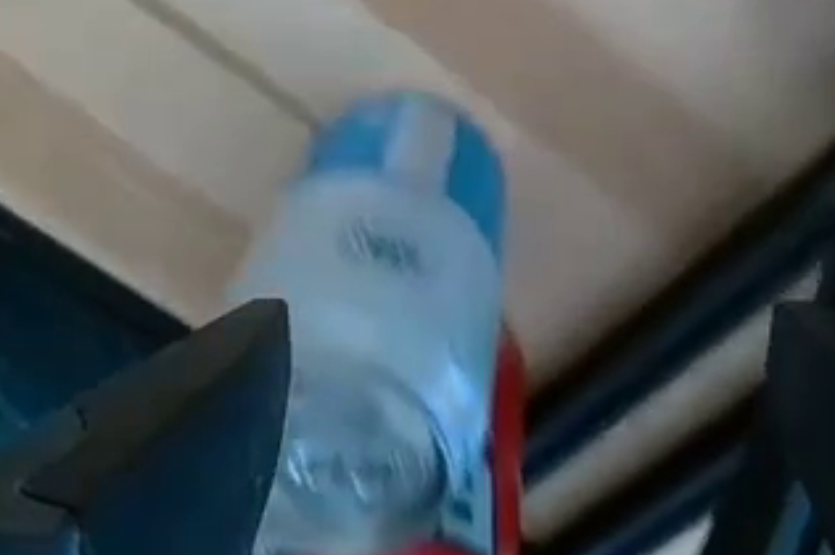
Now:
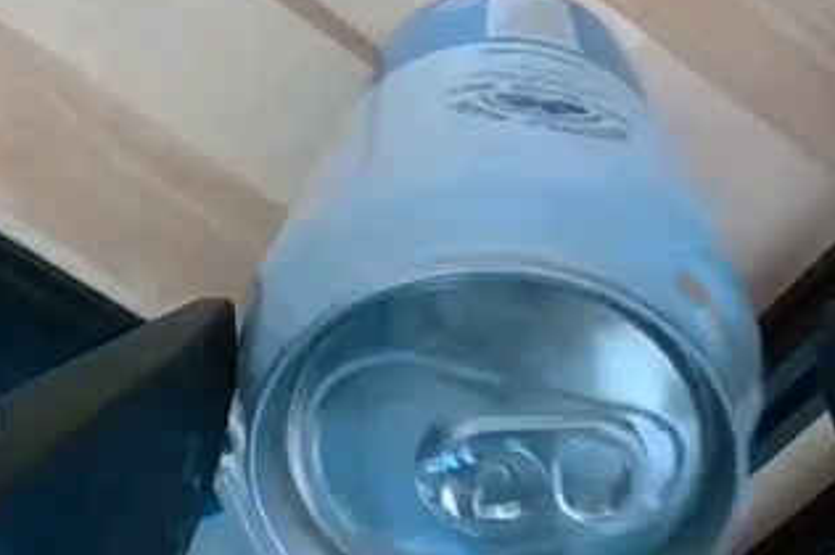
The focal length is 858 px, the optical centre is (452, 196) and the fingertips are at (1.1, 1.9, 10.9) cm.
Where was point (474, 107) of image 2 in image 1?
[348, 244]
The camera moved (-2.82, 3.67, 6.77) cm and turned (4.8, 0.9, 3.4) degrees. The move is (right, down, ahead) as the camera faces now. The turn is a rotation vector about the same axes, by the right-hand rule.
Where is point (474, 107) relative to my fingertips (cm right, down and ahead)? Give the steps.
In image 1: (348, 244)
Lens distortion: small
Without the rotation = (348, 244) rotated by (-4.8, -0.9, -3.4) degrees = (339, 323)
Shift in y = 323 - 107 = 216 px
Pixels from centre = 323 - 196 = 127 px
Depth = (focal length * move down - pixels from centre * move ahead) / shift = (858 * 3.67 - 127 * 6.77) / 216 = (3148.86 - 859.79) / 216 = 2289.07 / 216 = 10.6 cm
Right of the camera = (x - centre x) * depth / focal length = (474 - 452) * 10.6 / 858 = 0.3 cm
Down from the camera = (y - centre y) * depth / focal length = (107 - 196) * 10.6 / 858 = -1.1 cm
From the fingertips = (right, down, depth) - fingertips = (0.3, -1.1, 10.6) - (1.1, 1.9, 10.9) = (-0.8, -3.0, -0.3) cm
Would the fingertips close on that exact spot? no
